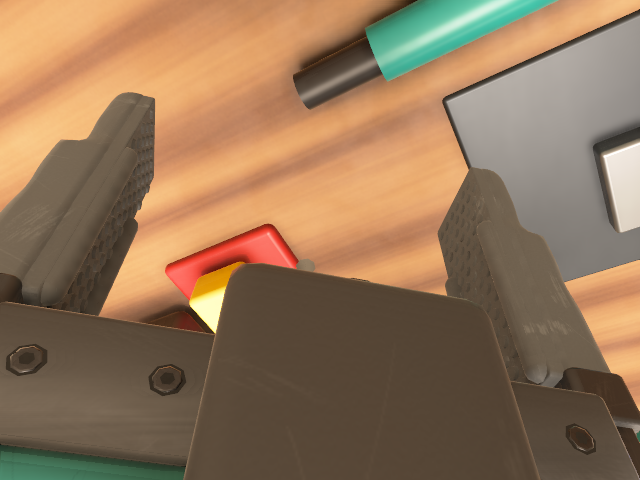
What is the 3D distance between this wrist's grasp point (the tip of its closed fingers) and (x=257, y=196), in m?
0.163

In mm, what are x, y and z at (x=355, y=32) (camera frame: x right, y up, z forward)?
(18, 105, 253)

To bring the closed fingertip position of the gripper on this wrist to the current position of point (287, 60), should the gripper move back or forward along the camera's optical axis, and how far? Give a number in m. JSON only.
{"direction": "forward", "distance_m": 0.107}

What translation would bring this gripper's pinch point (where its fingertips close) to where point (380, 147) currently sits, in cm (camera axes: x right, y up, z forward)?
(3.8, 3.2, 13.4)

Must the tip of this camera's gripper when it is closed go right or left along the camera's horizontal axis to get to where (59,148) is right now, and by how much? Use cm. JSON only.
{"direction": "left", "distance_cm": 5.6}

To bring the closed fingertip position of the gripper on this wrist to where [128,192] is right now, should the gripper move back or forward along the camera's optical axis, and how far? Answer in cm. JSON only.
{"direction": "back", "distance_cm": 2.6}

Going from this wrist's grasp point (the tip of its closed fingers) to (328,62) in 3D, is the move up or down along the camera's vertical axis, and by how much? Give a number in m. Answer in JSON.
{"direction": "up", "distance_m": 0.066}

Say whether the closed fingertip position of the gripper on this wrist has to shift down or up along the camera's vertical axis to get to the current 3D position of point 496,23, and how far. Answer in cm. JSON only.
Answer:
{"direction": "up", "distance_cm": 7.6}

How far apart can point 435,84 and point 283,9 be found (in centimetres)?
8.7

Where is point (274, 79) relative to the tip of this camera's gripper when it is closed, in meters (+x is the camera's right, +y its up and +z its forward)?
(-0.021, 0.065, 0.113)

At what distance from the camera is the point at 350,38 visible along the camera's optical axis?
0.837 ft

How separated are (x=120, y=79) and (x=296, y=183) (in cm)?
11.4

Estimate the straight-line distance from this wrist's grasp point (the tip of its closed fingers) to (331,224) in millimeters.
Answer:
169

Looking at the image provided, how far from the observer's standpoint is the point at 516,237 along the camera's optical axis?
129 mm

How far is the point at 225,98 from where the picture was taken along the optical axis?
27.8cm

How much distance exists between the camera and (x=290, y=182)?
0.308 meters

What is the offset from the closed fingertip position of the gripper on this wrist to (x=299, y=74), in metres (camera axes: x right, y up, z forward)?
(-0.007, 0.062, 0.096)

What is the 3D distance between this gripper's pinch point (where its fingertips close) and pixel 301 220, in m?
0.168

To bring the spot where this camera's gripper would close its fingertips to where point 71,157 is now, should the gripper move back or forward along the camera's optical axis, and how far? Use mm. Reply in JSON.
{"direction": "back", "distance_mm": 45}

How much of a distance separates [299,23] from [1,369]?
22.9cm
